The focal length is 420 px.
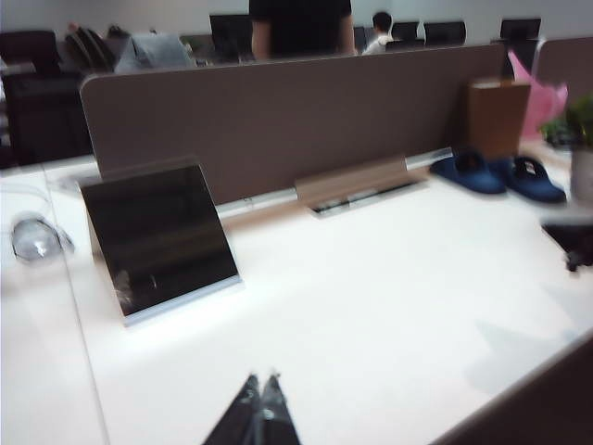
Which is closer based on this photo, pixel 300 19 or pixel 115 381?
pixel 115 381

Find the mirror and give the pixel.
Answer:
(159,236)

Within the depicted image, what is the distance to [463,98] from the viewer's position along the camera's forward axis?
1.238 meters

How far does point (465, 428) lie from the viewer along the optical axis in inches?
18.63

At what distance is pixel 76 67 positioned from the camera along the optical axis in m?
2.285

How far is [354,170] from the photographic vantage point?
112.2cm

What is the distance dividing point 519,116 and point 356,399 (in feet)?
3.391

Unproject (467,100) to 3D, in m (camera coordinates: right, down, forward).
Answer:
(0.473, -0.357, 1.226)

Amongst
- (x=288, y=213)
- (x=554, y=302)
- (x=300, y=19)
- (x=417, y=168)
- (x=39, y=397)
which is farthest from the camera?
(x=300, y=19)

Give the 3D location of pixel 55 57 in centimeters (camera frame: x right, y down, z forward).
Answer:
(-127.0, -84.5, 215.1)

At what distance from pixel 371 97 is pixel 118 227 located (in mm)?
700

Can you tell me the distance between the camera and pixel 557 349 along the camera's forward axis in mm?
577

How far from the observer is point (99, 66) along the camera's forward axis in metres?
3.483

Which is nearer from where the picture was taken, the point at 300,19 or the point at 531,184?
the point at 531,184

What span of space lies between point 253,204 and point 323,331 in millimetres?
499

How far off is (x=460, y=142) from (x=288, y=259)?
77.3 cm

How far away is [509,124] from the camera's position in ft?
3.998

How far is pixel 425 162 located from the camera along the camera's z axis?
1.288m
